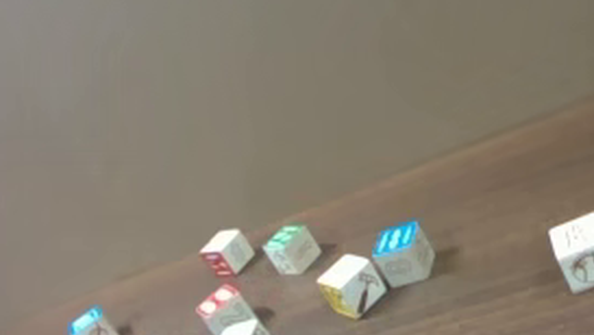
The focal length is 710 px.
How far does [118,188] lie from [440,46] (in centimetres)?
35.8

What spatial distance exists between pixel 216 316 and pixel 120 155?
0.828 feet

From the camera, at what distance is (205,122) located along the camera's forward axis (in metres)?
0.688

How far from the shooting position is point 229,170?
0.706 meters

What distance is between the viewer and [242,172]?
27.70 inches

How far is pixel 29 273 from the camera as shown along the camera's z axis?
83.3cm

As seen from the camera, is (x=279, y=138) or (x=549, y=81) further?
(x=279, y=138)

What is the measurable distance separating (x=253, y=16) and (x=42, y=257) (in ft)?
1.242

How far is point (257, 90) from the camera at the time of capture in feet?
2.165

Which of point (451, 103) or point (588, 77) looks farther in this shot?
point (451, 103)

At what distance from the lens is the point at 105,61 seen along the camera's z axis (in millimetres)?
686

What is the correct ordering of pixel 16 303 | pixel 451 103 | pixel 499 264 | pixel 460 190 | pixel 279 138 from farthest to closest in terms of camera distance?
pixel 16 303
pixel 279 138
pixel 451 103
pixel 460 190
pixel 499 264

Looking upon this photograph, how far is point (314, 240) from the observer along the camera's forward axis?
0.624 meters

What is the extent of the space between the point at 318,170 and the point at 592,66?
270 millimetres

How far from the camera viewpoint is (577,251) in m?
0.364

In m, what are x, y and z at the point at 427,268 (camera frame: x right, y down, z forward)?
(0.090, 0.069, 0.476)

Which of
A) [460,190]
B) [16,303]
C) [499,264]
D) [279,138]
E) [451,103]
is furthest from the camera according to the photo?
[16,303]

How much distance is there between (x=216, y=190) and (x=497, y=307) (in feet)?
1.232

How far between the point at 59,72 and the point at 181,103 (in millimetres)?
117

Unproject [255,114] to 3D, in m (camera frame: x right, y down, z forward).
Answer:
(-0.035, -0.050, 0.671)

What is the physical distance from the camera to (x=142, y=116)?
0.703m

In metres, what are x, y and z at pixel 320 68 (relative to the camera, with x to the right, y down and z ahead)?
(0.024, -0.088, 0.634)
